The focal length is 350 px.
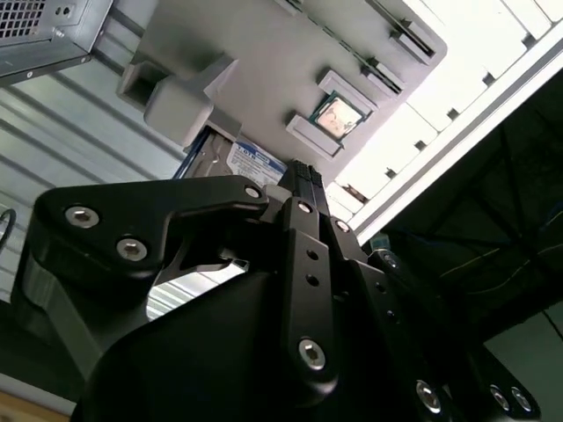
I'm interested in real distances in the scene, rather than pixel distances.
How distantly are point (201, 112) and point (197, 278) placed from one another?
11.67 inches

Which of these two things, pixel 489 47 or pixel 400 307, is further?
pixel 489 47

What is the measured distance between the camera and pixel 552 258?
140.2 cm

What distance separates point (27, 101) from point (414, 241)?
51.43 inches

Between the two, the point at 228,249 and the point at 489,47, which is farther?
the point at 489,47

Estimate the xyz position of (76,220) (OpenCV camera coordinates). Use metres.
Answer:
(-0.042, 0.002, 0.071)

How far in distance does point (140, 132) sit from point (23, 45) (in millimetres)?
121

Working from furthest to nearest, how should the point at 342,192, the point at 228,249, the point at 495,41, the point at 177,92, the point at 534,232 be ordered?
the point at 534,232
the point at 342,192
the point at 495,41
the point at 177,92
the point at 228,249

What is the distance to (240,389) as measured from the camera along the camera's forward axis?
0.200 feet

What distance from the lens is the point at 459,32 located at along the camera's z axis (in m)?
0.29

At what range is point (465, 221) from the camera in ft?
4.22

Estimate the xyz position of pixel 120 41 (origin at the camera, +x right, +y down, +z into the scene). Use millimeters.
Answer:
(-140, -147, 302)

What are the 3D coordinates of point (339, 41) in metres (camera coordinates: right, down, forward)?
(0.049, -0.141, 0.290)

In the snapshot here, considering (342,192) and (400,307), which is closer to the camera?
(400,307)

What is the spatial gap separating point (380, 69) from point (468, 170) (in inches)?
42.21

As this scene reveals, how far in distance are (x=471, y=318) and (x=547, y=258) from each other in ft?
1.36

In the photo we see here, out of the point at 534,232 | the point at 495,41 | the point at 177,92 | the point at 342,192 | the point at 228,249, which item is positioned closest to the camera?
the point at 228,249

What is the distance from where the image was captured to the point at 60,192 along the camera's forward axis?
7.5 cm

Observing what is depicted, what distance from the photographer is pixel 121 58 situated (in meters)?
0.31

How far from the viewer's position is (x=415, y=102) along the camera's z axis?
0.32 meters

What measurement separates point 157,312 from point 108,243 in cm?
44.5

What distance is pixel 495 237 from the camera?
4.314 ft

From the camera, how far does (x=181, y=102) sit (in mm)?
183
